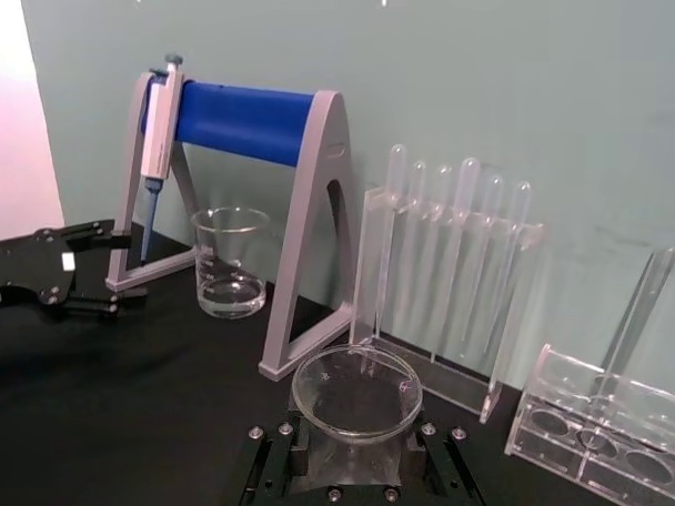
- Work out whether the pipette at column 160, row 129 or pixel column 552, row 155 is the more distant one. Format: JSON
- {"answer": "pipette at column 160, row 129"}
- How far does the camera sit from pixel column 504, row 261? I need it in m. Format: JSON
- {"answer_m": 0.417}
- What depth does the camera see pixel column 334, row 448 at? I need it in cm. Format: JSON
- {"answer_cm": 13.7}
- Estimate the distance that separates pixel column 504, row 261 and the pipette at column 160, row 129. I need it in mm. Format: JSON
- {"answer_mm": 391}
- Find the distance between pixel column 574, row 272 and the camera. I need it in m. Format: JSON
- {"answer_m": 0.390}
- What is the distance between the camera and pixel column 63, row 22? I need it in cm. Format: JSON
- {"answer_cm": 78.3}
